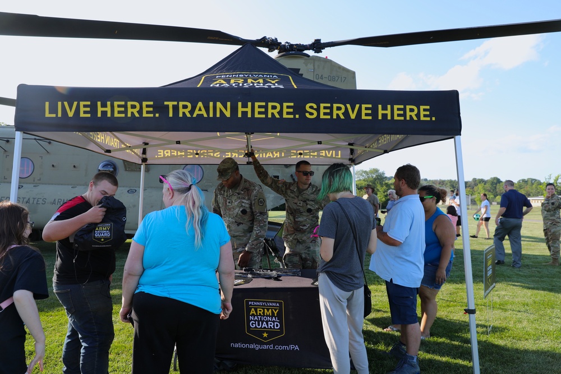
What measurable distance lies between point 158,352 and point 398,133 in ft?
7.85

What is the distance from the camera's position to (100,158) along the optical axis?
9906 millimetres

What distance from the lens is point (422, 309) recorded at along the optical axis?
4145mm

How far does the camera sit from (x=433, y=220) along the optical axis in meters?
3.84

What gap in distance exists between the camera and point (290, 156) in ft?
18.6

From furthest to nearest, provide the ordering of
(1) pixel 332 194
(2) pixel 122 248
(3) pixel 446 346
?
(2) pixel 122 248 > (3) pixel 446 346 > (1) pixel 332 194

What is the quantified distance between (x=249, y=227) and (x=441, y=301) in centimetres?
345

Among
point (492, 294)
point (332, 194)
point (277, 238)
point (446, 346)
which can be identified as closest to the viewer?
point (332, 194)

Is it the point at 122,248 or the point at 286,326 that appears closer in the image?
the point at 286,326

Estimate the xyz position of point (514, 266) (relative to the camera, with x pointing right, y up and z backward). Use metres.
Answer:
(5.39, -1.83, -8.55)

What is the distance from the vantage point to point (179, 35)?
4.40 metres

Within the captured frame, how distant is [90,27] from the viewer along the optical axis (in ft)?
12.8

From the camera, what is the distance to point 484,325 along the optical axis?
474 centimetres

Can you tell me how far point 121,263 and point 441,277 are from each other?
7.10 m

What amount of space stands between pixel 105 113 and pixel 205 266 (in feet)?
5.43

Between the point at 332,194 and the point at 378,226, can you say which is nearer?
the point at 332,194

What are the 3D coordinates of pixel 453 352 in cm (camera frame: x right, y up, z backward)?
(181, -173, -388)

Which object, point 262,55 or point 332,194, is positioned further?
point 262,55

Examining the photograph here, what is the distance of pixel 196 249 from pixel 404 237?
1820 mm

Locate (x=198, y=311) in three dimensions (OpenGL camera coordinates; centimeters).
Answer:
(-45, -67, -201)

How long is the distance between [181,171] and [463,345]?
12.1 ft

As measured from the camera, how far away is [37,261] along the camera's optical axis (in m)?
2.01

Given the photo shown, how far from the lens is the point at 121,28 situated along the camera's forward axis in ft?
13.1
